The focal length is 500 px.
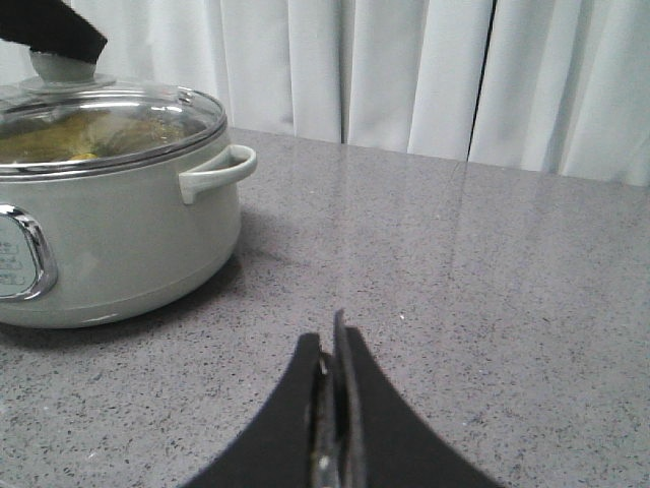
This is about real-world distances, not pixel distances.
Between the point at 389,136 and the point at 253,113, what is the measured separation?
23.9cm

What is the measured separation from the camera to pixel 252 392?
1.123 ft

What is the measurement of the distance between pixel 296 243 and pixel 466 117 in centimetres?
36.3

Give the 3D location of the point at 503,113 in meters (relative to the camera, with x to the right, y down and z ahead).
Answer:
(0.258, -0.169, 0.716)

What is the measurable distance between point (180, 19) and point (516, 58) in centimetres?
53.8

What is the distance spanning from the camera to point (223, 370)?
14.17 inches

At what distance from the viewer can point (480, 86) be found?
28.24 inches

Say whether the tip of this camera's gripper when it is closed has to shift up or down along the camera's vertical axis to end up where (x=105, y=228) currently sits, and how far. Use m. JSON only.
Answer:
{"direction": "up", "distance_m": 0.035}

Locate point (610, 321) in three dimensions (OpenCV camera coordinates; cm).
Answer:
(24.2, 7.5, 42.3)

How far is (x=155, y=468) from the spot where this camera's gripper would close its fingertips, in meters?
0.225

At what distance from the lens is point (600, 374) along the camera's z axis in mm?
367

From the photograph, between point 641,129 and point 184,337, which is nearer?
point 184,337

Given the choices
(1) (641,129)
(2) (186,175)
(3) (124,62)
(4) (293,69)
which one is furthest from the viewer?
(3) (124,62)

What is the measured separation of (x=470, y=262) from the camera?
500mm

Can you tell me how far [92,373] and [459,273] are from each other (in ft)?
1.067

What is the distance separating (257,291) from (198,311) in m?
0.055

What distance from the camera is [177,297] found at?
1.318ft

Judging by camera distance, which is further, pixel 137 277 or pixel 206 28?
pixel 206 28

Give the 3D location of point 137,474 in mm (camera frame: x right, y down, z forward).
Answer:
(-105, 137, 287)

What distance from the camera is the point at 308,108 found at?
32.15 inches

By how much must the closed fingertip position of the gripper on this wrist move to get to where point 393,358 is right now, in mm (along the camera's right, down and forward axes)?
(51, 62, 259)

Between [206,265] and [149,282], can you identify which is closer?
[149,282]

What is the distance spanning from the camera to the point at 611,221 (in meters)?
0.593

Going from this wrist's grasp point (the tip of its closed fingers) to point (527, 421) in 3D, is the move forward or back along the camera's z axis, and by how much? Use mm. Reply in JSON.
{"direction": "forward", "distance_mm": 211}

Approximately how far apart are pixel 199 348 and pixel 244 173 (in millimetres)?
136

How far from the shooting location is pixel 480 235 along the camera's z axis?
1.815 ft

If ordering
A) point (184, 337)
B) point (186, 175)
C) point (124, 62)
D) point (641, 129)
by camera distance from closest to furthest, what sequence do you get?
1. point (186, 175)
2. point (184, 337)
3. point (641, 129)
4. point (124, 62)
